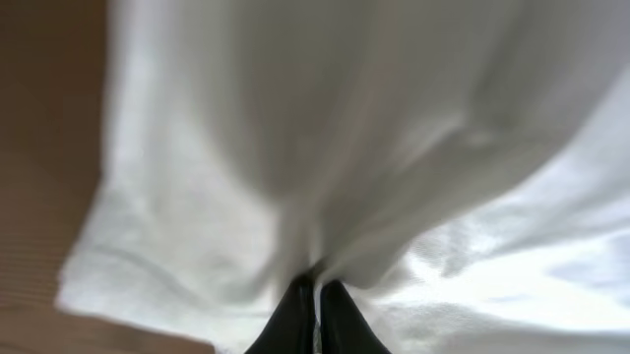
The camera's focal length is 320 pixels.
Q1. What's the camera depth reading for pixel (160, 298)?
A1. 18.7 cm

Q2. What's the z-distance of pixel (521, 66) from the camera?
A2. 9.1 cm

Q3. What's the straight distance from pixel (589, 286) over to pixel (521, 66)?
A3. 9.3 cm

Q4. From the camera's point of view, is pixel (209, 234) more than 6.1 cm away?
A4. yep

Q5. Give the depth of pixel (485, 148) relative to the camera.
A5. 10.5 cm

